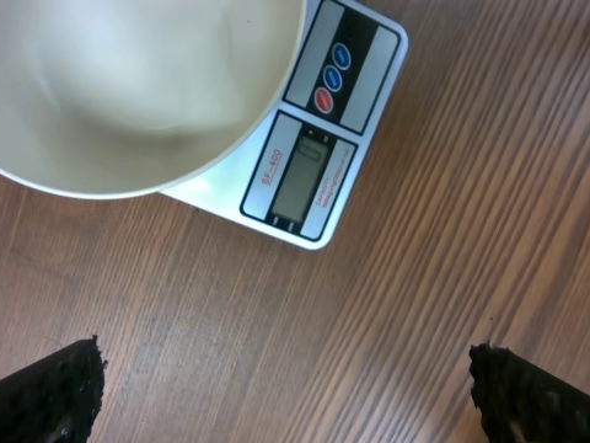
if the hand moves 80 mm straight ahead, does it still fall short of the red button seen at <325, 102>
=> Yes
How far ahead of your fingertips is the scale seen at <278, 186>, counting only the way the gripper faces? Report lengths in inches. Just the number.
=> 6.5
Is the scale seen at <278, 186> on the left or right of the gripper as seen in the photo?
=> left
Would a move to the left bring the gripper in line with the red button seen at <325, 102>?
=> No
